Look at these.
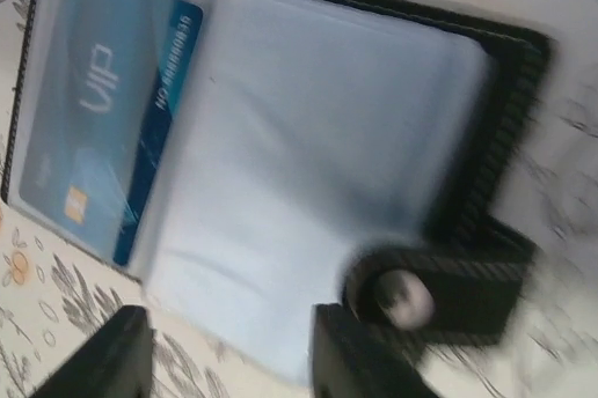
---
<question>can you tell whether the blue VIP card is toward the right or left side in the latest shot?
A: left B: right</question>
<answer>A</answer>
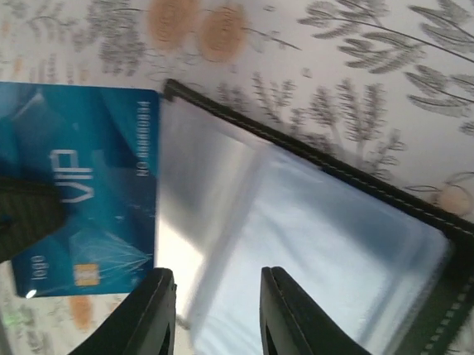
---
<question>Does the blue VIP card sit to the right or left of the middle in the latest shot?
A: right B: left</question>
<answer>B</answer>
